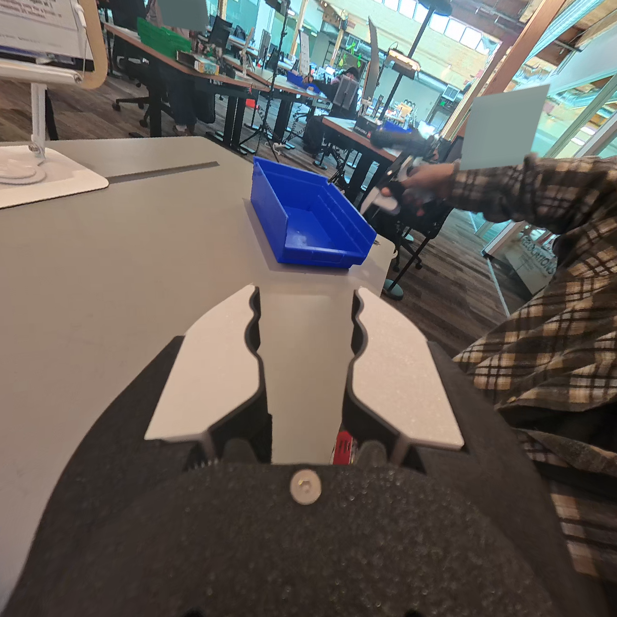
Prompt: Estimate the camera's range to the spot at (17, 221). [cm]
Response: 36.4

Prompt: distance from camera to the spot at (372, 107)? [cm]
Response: 342.8

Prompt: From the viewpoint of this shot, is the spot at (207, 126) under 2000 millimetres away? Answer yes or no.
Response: no

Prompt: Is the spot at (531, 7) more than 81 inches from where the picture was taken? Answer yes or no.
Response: yes

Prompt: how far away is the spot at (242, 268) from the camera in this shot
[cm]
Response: 47.4

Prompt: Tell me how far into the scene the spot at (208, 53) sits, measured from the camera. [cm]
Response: 223.3

